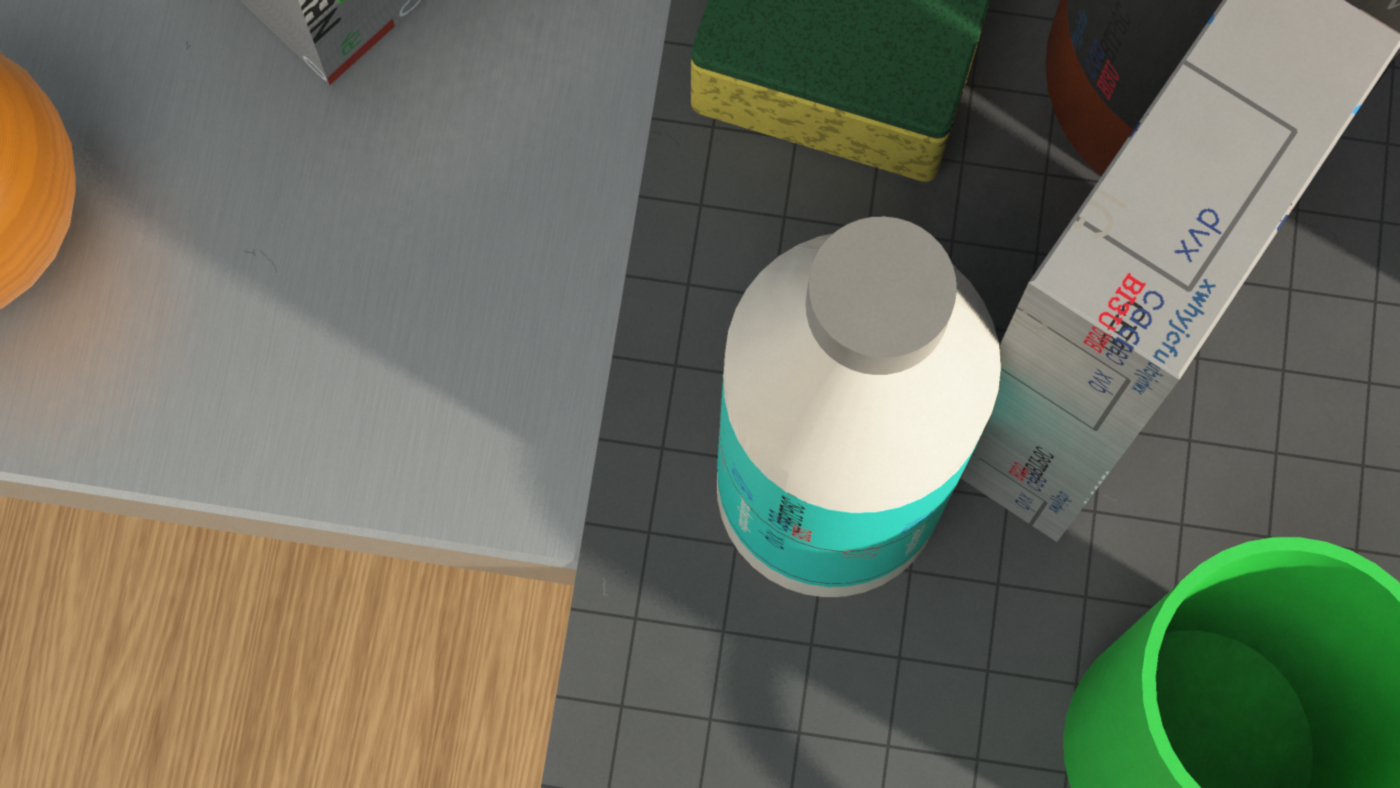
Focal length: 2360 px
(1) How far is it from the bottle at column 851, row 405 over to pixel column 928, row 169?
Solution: About 17.7 cm.
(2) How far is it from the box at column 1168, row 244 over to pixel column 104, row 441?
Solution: About 31.0 cm.
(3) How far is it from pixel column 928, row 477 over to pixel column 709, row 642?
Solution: About 13.5 cm.
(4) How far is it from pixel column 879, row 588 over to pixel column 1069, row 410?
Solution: About 11.5 cm.
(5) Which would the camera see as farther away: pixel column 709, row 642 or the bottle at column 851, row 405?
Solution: Pixel column 709, row 642.
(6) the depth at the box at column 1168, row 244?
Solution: About 49.5 cm.
